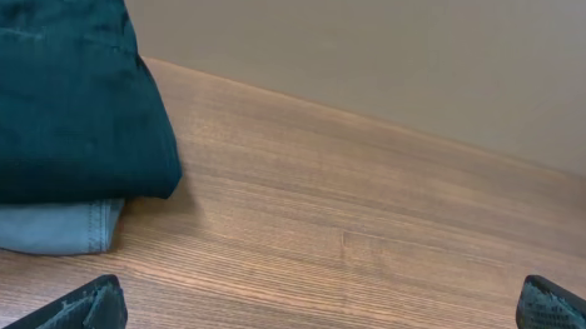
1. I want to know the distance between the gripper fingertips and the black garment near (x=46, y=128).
243 mm
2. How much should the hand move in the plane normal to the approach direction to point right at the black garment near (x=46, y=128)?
176 mm left / 27 mm down
